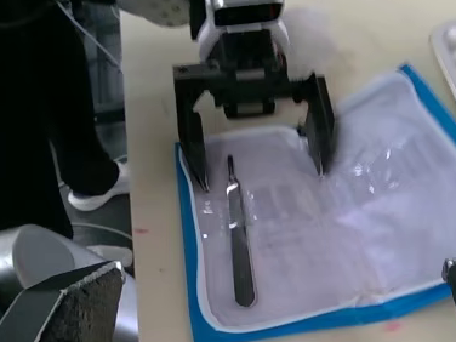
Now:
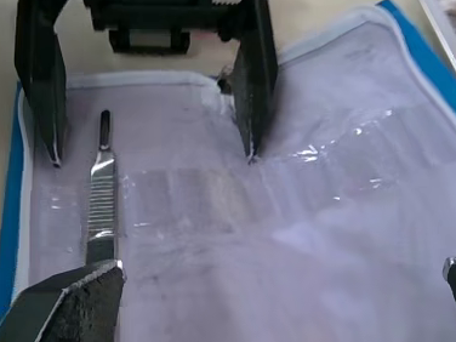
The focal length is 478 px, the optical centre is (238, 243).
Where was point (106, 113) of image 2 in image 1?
[230, 157]
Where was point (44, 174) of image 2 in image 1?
[199, 195]
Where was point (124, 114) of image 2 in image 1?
[241, 156]
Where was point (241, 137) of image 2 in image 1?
[314, 163]
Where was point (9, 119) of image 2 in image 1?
[174, 165]
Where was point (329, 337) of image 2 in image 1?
[371, 271]
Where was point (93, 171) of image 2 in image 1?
[228, 191]
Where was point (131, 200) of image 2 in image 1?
[251, 205]
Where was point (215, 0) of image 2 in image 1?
[290, 80]
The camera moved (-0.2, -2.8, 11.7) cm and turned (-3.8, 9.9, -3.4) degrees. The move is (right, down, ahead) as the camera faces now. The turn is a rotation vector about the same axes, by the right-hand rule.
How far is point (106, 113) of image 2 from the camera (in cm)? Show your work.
In image 1: (230, 157)
Lens distortion: small
Corrected for the turn = (230, 157) rotated by (3.8, -9.9, 3.4) degrees = (152, 119)
Disparity in x = 152 − 106 = 46 px
Pixels from centre = 152 − 238 = -86 px
Depth = (focal length × move right − pixels from centre × move ahead) ÷ disparity = (478 × (-0.2) − (-86) × 11.7) ÷ 46 = (-95.6 − (-1006.2)) ÷ 46 = 910.6 ÷ 46 = 19.8 cm
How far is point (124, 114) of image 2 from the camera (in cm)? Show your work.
In image 1: (241, 156)
Lens distortion: small
Corrected for the turn = (241, 156) rotated by (3.8, -9.9, 3.4) degrees = (163, 119)
Disparity in x = 163 − 124 = 39 px
Pixels from centre = 163 − 238 = -75 px
Depth = (focal length × move right − pixels from centre × move ahead) ÷ disparity = (478 × (-0.2) − (-75) × 11.7) ÷ 39 = (-95.6 − (-877.5)) ÷ 39 = 781.9 ÷ 39 = 20.0 cm
